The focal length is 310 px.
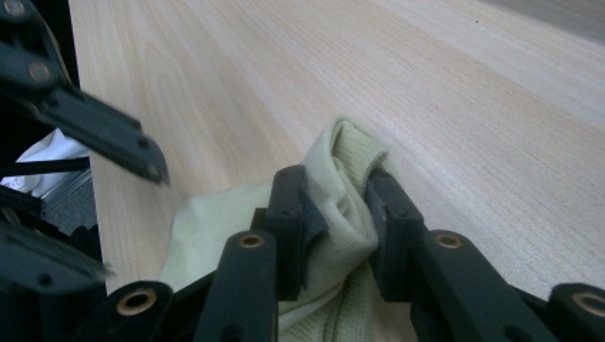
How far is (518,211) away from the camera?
0.098m

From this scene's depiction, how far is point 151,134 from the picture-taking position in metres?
0.184

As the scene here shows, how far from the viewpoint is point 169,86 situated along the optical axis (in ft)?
0.660

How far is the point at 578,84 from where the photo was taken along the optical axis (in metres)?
0.109

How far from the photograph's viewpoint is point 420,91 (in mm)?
131

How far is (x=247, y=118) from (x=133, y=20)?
187 millimetres

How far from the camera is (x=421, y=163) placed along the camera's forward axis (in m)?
0.117

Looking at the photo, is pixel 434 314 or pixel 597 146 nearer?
pixel 434 314

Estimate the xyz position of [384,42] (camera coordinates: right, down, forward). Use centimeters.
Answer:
(4.0, -6.3, 15.1)

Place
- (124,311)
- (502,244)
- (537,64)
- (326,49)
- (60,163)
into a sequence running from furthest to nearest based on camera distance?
1. (60,163)
2. (326,49)
3. (537,64)
4. (502,244)
5. (124,311)

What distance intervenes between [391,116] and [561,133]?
0.058 meters

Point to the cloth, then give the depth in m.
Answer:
(343, 171), 0.090 m

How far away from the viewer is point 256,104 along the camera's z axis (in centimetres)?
16.4

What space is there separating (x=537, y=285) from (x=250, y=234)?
83 millimetres

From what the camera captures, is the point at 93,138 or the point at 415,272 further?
the point at 93,138

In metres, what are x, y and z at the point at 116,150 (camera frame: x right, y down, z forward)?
(-0.059, -0.006, 0.097)

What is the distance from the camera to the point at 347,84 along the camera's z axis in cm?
14.8

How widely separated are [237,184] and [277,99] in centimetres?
4.9
